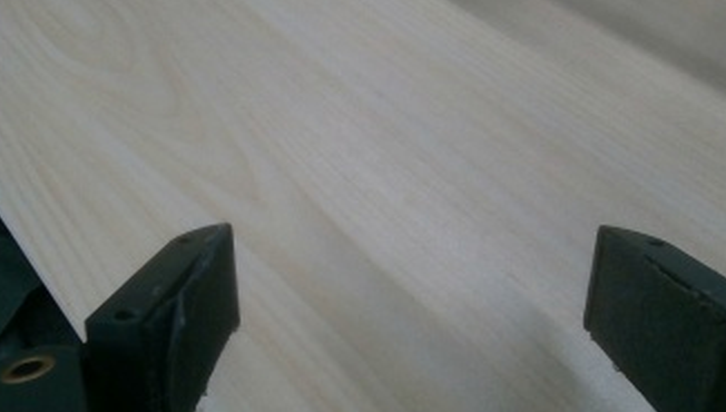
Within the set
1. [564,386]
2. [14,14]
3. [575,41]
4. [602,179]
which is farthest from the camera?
[14,14]

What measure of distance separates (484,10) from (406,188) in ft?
0.24

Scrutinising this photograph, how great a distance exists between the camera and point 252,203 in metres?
0.14

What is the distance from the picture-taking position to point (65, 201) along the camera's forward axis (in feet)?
0.50

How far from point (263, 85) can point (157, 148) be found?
40mm

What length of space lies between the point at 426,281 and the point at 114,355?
0.263 ft

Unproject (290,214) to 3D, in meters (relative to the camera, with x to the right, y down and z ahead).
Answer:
(-0.021, 0.003, 0.140)

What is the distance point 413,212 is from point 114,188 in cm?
9.3

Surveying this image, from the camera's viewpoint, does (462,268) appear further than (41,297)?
No

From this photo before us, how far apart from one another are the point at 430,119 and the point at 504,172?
28 mm

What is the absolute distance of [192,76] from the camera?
6.63 inches

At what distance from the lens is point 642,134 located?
0.14 metres

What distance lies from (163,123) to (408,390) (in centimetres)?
11.5

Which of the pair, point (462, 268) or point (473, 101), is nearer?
point (462, 268)

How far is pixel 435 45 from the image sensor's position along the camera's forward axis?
16.1 centimetres

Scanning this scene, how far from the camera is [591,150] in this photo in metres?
0.14

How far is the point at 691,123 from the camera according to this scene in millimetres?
137

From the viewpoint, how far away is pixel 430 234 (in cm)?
13.2

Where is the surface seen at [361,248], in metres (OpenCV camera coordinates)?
(0.000, 0.012, 0.133)

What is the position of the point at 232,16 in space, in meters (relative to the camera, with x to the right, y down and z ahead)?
(-0.048, -0.069, 0.179)

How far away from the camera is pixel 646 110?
0.460 ft

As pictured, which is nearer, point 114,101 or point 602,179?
point 602,179

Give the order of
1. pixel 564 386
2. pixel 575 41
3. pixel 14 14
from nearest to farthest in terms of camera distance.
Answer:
pixel 564 386 < pixel 575 41 < pixel 14 14
